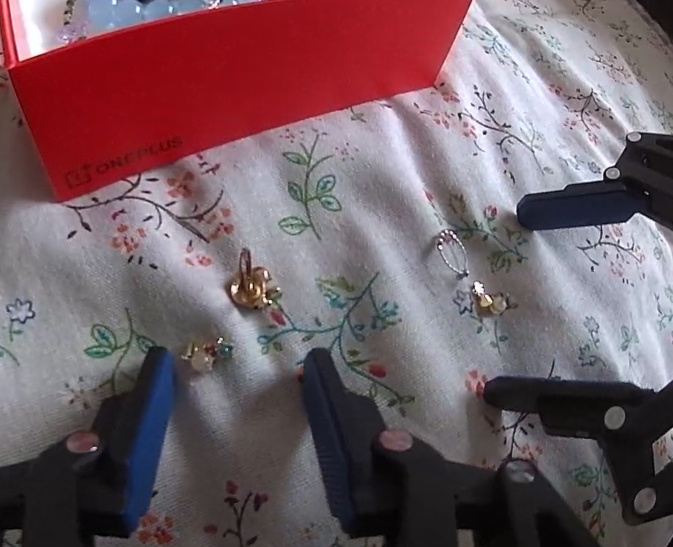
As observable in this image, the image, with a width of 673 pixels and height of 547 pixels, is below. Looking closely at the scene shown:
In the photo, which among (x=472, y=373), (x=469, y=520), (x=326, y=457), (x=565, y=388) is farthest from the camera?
(x=472, y=373)

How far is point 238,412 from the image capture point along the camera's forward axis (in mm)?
112

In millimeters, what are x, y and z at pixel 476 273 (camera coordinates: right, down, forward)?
(54, 0, 159)

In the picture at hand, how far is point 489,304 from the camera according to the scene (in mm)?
154

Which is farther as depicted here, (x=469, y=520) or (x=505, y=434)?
(x=505, y=434)

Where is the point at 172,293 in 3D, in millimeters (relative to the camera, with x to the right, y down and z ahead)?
(-48, 6, 119)

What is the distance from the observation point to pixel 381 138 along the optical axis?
169 mm

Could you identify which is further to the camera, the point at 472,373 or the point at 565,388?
the point at 472,373

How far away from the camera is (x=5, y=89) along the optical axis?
12.5 centimetres

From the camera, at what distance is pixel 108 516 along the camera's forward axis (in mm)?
58

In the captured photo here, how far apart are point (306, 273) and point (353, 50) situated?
8.2 centimetres

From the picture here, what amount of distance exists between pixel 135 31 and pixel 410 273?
114mm

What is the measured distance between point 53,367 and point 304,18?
12.8 centimetres

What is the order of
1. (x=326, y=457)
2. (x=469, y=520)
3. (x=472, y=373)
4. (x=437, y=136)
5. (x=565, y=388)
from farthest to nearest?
1. (x=437, y=136)
2. (x=472, y=373)
3. (x=565, y=388)
4. (x=326, y=457)
5. (x=469, y=520)

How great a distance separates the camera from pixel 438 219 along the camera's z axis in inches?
6.40

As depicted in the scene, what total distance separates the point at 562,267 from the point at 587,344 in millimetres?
34

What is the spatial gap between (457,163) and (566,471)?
131 millimetres

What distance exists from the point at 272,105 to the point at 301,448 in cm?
11.3

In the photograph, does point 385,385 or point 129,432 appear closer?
point 129,432

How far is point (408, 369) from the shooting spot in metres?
0.133

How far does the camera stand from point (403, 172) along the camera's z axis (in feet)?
0.542

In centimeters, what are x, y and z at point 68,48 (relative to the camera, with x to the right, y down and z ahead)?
(-6.1, -5.4, 7.7)

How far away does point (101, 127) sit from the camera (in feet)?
0.342
